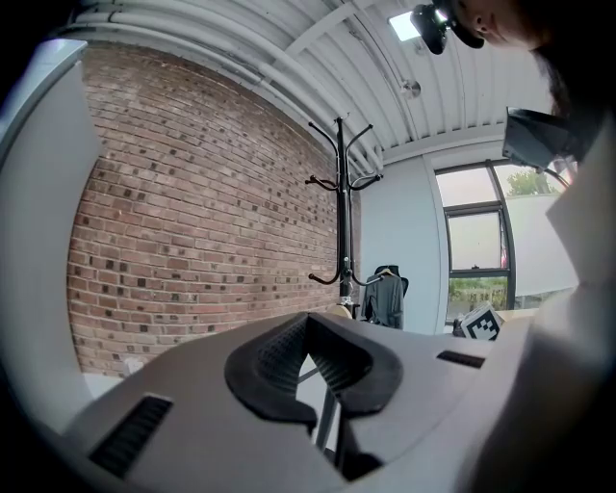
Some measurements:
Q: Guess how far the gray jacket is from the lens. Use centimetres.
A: 155.4 cm
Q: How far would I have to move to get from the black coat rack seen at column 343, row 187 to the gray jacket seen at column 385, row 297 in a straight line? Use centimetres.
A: 155.3 cm
